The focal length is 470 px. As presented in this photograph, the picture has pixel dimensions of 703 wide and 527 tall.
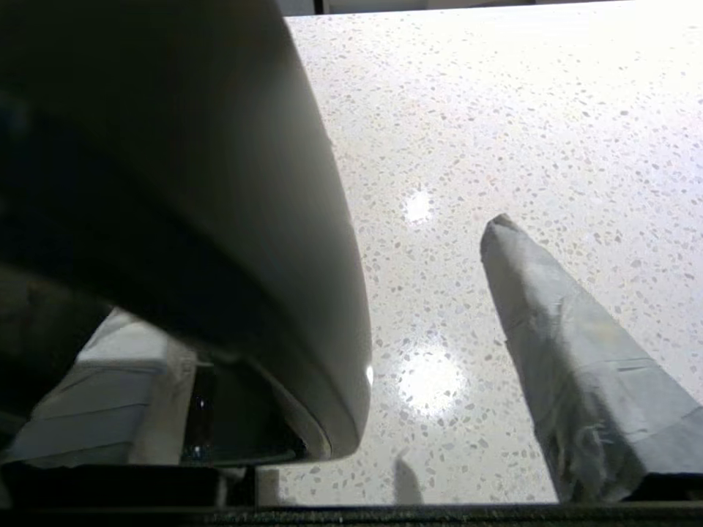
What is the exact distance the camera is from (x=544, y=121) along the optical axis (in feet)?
1.019

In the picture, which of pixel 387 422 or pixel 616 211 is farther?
pixel 616 211

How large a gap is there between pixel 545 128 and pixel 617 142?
4.4 centimetres

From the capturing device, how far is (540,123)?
31.0 cm

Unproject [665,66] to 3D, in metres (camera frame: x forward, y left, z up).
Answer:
(0.338, -0.213, 0.134)

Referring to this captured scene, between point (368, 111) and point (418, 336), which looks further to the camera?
point (368, 111)

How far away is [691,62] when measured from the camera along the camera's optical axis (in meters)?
0.338

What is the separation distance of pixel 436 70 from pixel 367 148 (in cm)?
8.3

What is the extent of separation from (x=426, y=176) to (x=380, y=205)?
0.035 meters

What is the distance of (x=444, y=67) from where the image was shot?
12.86 inches

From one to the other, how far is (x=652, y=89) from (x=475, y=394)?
0.250 metres

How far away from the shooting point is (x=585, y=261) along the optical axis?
0.266m

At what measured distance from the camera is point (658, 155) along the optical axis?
0.981 feet

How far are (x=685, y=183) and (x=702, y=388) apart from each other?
4.79 inches

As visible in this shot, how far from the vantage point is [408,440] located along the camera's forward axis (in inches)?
8.35

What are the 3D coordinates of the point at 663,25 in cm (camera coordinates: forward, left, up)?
(36.1, -22.5, 17.3)

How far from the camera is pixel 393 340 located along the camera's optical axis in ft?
0.766

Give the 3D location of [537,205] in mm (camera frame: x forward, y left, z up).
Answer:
(280, -106, 33)

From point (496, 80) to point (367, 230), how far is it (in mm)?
150

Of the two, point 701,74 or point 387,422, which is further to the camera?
point 701,74

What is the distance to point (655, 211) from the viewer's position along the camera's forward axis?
11.05 inches
